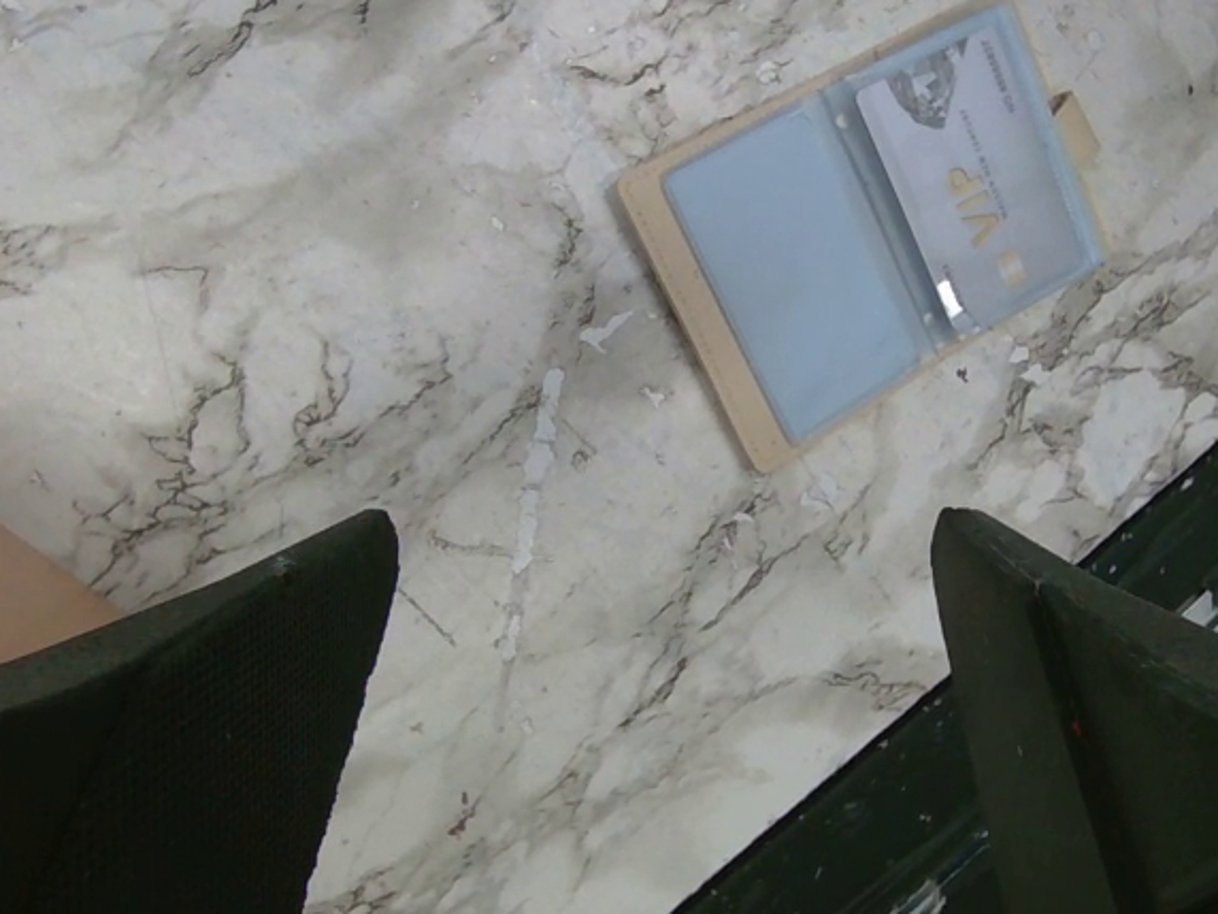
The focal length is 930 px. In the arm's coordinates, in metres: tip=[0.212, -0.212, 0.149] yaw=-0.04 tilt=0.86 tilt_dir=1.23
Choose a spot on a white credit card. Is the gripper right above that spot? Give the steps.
White credit card: at (948, 124)
Where the gripper would land: (530, 446)
Gap right in the image ≈ 0.134 m
Gap up in the image ≈ 0.102 m
Image right, in the arm's axes = (cos(yaw), sin(yaw)) = (cos(-0.04), sin(-0.04)) = (0.999, -0.040)
Image up, in the arm's axes = (-sin(yaw), cos(yaw)) = (0.040, 0.999)
Move = gap right × image right + gap up × image up = 0.134 × (0.999, -0.040) + 0.102 × (0.040, 0.999) = (0.138, 0.097) m
Target = tip + move = (0.212, -0.212) + (0.138, 0.097) = (0.350, -0.115) m
Distance to move = √(0.138² + 0.097²) = 0.169 m
Lined up (within 0.02 m)? 0.169 ≥ 0.02, so no
